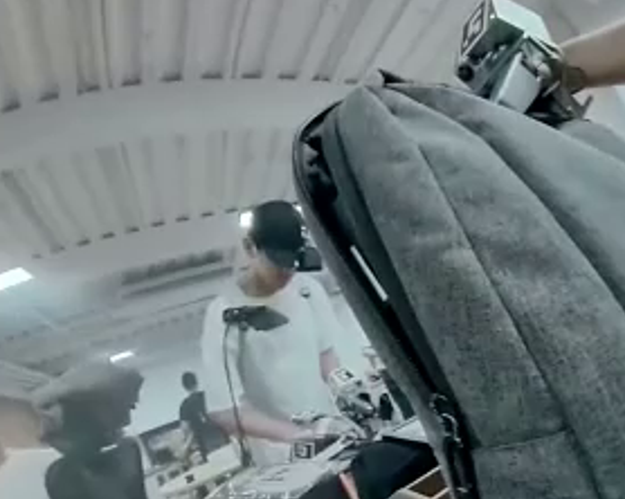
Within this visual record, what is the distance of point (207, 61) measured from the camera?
2.22 meters

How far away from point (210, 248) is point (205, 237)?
12.4 cm

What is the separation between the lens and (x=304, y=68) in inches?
97.12

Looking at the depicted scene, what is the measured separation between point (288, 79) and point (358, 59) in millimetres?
506

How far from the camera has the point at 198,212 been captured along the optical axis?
12.242ft

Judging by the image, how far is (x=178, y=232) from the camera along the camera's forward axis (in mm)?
3698

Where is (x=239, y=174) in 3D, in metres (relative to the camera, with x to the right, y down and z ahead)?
(-0.679, -0.688, 3.397)

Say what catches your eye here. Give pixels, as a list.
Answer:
- zipper (394, 329)

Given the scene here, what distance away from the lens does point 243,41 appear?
215.2cm

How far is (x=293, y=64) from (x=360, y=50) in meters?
0.47

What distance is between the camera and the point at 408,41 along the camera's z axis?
2.38 meters

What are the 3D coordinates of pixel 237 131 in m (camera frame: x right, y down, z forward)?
(-0.615, -0.920, 2.882)

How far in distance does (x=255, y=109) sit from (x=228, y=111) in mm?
172

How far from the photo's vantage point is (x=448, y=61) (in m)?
2.60

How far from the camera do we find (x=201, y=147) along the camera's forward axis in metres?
2.93
